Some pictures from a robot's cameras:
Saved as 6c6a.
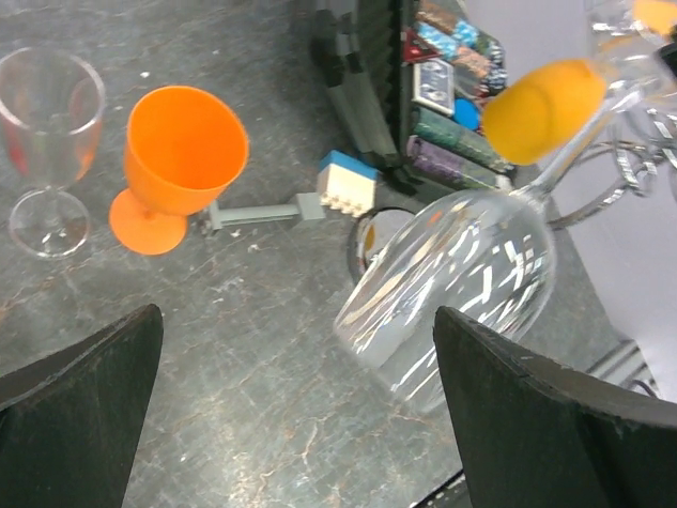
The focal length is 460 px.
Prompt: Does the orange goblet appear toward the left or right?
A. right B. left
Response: B

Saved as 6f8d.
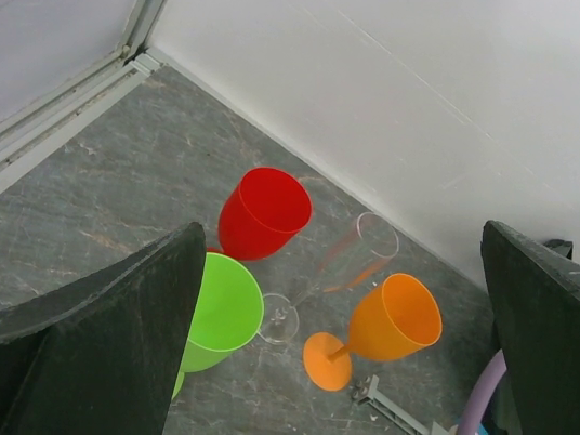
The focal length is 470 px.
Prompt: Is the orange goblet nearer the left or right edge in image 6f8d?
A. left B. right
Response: B

